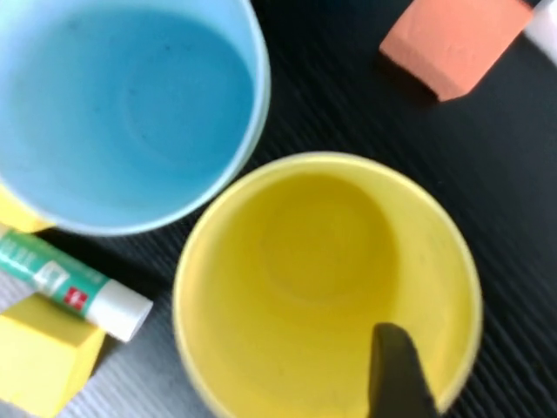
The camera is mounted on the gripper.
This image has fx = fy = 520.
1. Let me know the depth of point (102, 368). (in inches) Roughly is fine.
10 in
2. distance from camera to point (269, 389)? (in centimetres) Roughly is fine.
17 cm
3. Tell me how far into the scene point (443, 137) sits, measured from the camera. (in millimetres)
221 mm
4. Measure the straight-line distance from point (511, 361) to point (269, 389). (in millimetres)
123 mm
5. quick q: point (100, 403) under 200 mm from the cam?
no
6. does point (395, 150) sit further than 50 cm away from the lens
no
